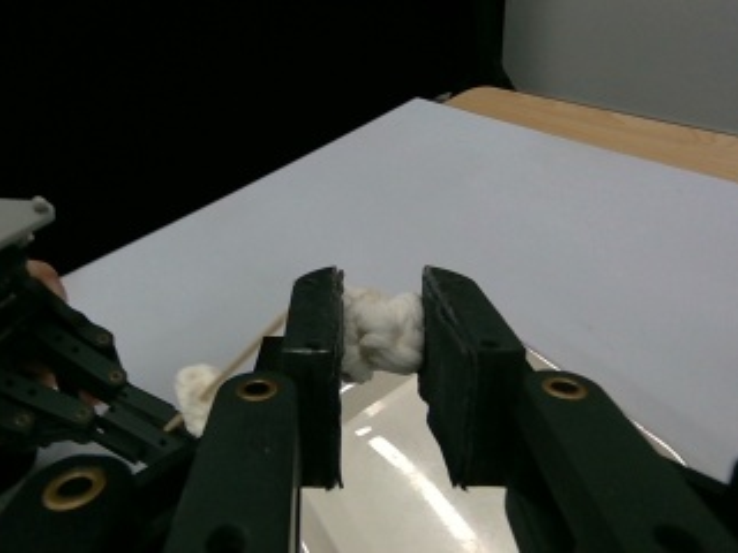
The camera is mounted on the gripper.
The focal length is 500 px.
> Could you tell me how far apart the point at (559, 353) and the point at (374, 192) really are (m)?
0.245 meters.
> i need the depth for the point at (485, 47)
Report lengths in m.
1.308 meters.
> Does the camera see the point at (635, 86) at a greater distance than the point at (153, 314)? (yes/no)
Yes.
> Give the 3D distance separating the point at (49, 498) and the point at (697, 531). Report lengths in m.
0.065 meters.
